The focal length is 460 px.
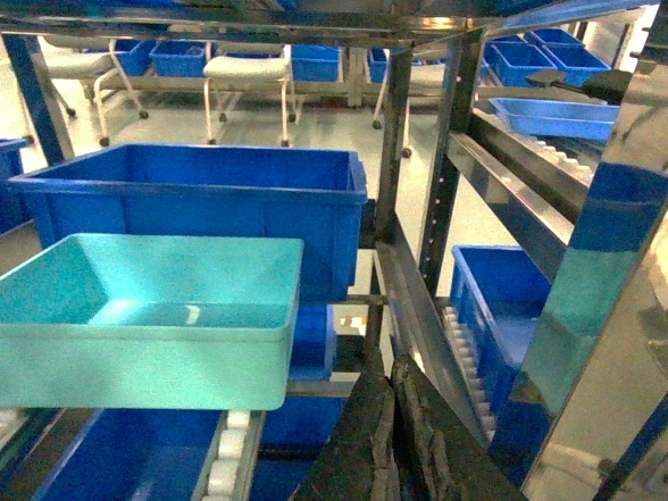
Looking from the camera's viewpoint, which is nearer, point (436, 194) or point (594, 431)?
point (594, 431)

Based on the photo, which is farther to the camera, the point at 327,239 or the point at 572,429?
the point at 327,239

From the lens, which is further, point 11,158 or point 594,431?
point 11,158

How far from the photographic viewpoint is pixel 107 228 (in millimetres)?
661

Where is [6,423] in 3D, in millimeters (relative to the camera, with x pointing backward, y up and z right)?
(-461, -172, -324)

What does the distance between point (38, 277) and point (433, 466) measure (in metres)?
0.614

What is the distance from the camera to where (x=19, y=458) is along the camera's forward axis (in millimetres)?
478

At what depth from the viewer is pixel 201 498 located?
39.0 centimetres

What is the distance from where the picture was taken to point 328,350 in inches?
43.26

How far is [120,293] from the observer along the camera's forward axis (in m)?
0.667

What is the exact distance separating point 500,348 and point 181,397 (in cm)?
60.4

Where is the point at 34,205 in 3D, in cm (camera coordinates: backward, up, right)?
(-65.0, 6.3, -41.6)

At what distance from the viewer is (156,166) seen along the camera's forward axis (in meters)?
0.966

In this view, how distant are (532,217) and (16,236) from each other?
2.692 ft

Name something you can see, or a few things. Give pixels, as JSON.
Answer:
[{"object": "turquoise bin", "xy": [135, 330]}]

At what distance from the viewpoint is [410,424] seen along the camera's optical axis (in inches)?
3.04

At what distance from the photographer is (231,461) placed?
0.416 metres

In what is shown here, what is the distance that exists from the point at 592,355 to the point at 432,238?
2.586ft
